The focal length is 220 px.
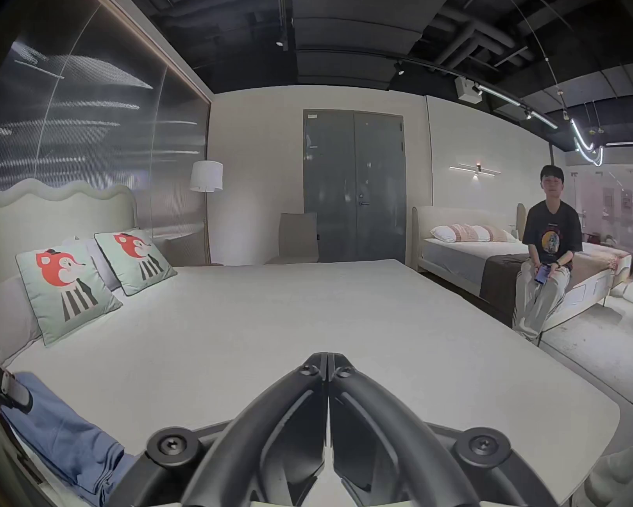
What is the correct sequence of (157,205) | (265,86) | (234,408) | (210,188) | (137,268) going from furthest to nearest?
(265,86) → (210,188) → (157,205) → (137,268) → (234,408)

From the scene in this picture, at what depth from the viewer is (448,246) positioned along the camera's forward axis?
2.143 metres

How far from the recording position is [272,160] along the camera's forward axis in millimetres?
2787

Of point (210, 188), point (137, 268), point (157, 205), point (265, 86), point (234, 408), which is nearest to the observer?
point (234, 408)

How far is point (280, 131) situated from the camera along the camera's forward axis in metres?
2.727

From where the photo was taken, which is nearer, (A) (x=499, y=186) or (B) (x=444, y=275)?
(B) (x=444, y=275)

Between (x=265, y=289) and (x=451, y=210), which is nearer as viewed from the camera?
(x=265, y=289)

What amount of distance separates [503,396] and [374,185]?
2.929 metres

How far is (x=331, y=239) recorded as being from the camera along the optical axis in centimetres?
299.4

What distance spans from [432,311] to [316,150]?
2.685 m

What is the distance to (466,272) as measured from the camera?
69.87 inches

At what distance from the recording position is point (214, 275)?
119.4 cm

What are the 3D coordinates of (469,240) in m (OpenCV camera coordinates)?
(1.931, -0.178, 2.381)

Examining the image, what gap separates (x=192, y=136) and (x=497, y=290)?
3592 mm

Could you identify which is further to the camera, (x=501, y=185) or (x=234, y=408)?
(x=501, y=185)

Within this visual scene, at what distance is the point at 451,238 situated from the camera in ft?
7.898

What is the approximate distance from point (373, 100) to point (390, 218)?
5.815ft

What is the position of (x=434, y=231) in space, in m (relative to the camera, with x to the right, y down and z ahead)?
(1.546, -0.300, 2.648)

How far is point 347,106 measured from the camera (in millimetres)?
2681

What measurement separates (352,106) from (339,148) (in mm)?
677

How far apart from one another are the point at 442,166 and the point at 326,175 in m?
1.766

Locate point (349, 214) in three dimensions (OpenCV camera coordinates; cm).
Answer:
(43.7, -52.1, 294.9)

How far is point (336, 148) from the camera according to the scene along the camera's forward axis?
109.82 inches
